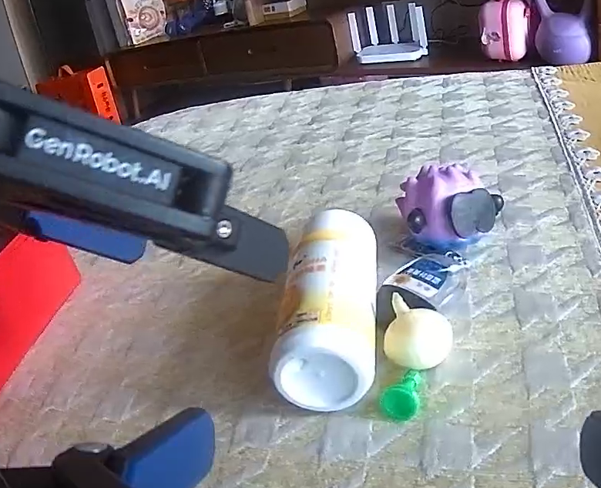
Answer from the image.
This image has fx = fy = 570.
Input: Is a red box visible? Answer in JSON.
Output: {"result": true}
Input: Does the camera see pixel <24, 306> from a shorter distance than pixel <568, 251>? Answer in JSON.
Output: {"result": false}
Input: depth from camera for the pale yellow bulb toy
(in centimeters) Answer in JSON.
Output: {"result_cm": 24.4}
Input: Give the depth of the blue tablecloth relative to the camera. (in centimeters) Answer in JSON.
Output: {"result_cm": null}
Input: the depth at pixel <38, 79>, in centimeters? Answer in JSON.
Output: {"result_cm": 278.3}
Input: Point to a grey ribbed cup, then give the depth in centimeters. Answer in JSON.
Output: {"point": null, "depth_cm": null}
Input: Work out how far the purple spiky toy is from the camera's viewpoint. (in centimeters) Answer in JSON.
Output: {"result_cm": 30.1}
